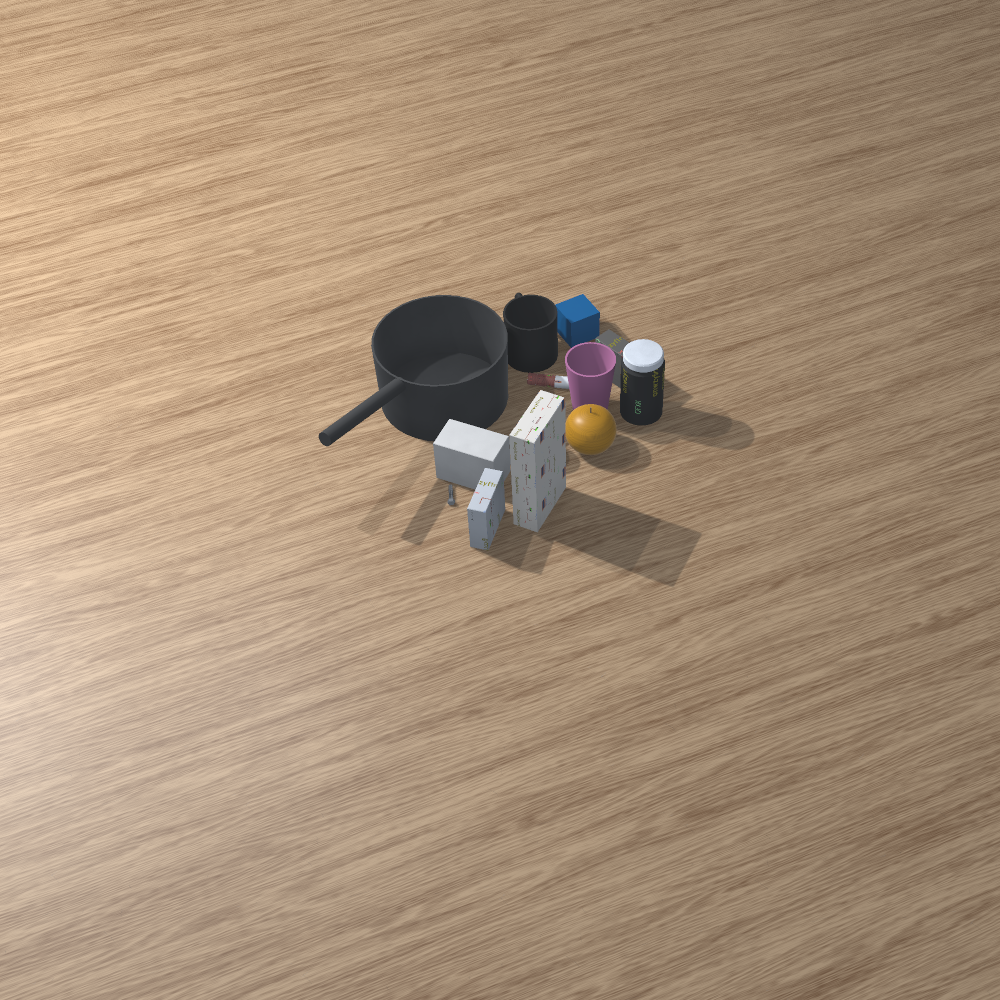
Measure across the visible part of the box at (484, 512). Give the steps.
Real span ≈ 11.2 cm
Opposite edges: (471, 546), (501, 471)
Apparent span = √((501 - 471)² + (546 - 471)²) = 81 px
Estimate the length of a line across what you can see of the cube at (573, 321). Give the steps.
Real span ≈ 6.8 cm
Opposite edges: (558, 327), (599, 312)
Apparent span = √((599 - 558)² + (327 - 312)²) = 44 px
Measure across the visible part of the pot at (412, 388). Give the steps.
Real span ≈ 21.3 cm
Opposite edges: (408, 302), (415, 437)
Apparent span = √((415 - 408)² + (437 - 302)²) = 135 px
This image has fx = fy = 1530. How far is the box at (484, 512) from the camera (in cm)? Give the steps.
Distance from the camera = focal length · real span / apparent span = 1530 · 11.2 / 81 = 211.6 cm
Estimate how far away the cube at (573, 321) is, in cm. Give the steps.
Distance from the camera = focal length · real span / apparent span = 1530 · 6.8 / 44 = 236.5 cm
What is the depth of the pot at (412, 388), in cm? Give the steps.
Distance from the camera = focal length · real span / apparent span = 1530 · 21.3 / 135 = 241.4 cm
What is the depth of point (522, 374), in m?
2.347
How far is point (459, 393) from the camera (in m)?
2.186
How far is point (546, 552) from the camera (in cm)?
210.4
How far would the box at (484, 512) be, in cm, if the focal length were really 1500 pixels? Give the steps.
Distance from the camera = focal length · real span / apparent span = 1500 · 11.2 / 81 = 207.4 cm
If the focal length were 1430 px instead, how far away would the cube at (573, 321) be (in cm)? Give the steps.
Distance from the camera = focal length · real span / apparent span = 1430 · 6.8 / 44 = 221.0 cm
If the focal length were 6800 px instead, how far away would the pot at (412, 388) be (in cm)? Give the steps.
Distance from the camera = focal length · real span / apparent span = 6800 · 21.3 / 135 = 1072.9 cm
